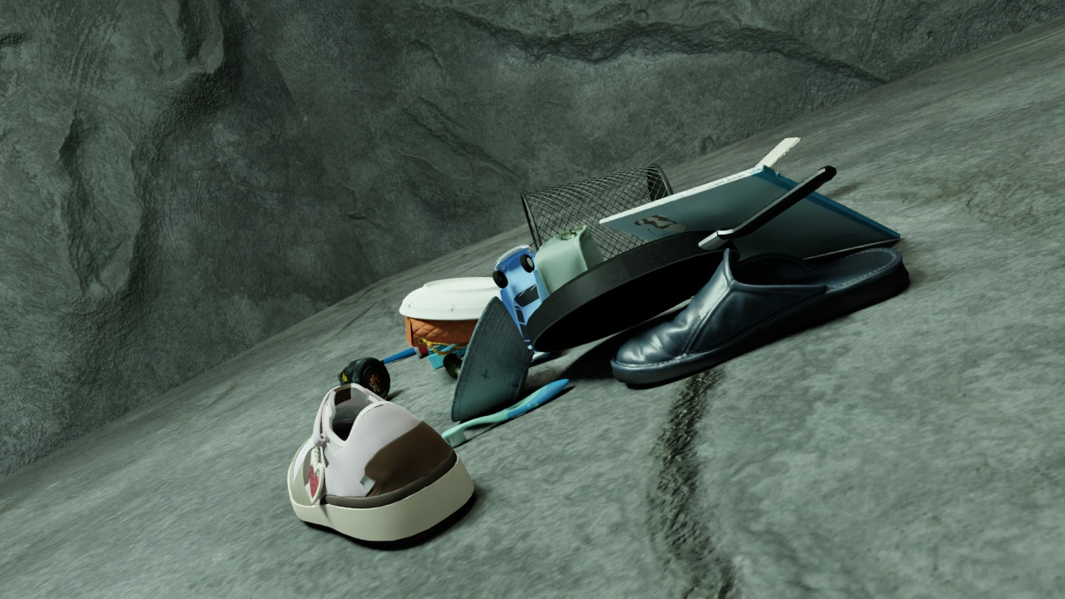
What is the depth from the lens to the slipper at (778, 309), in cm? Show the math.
Edge pixels: (611, 371), (902, 256)
True size across the view ≈ 27.7 cm
Apparent size = sqrt((902 - 611)^2 + (371 - 256)^2) = 313 px
Focal length ≈ 760 px
Distance from the camera = focal length * true size / apparent size = 760 * 27.7 / 313 = 67.3 cm
